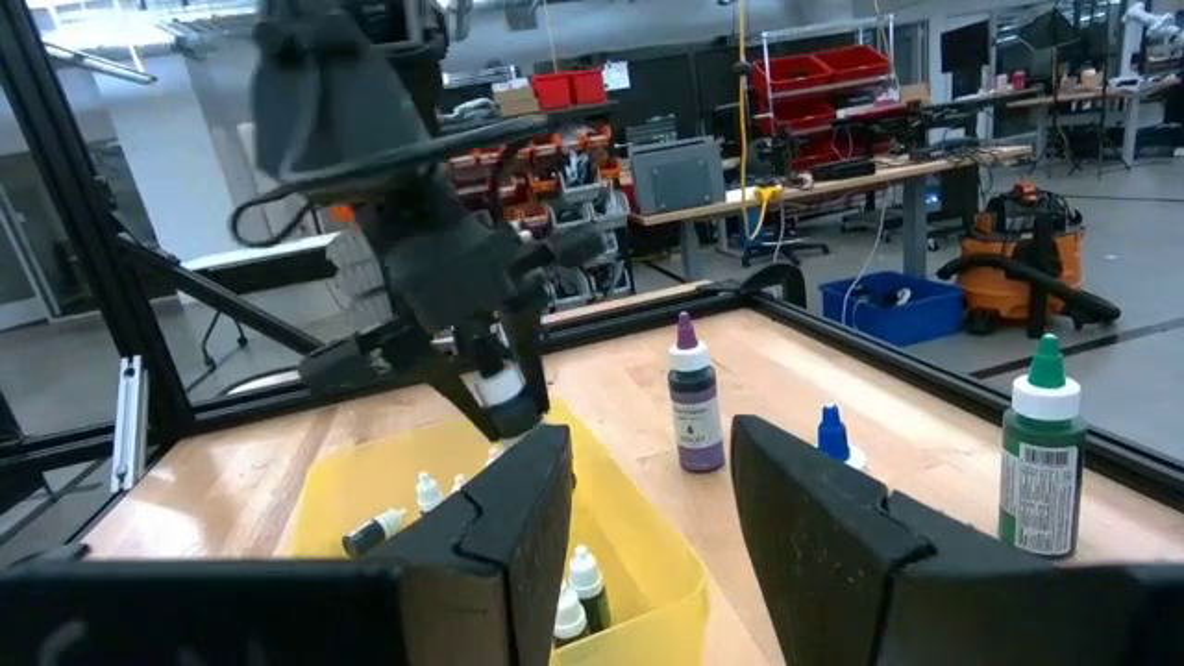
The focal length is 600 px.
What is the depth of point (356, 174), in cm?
23.6
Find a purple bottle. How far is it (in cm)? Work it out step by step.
Position in the image: (694, 400)
Opposite edges: (685, 313), (701, 473)
Size in pixels = √((701 - 685)² + (473 - 313)²) = 161 px
Physical size ≈ 11.9 cm
Depth = focal length · physical size / size in pixels = 600 · 11.9 / 161 = 44.3 cm
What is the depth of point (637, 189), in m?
2.347
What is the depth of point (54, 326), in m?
4.419
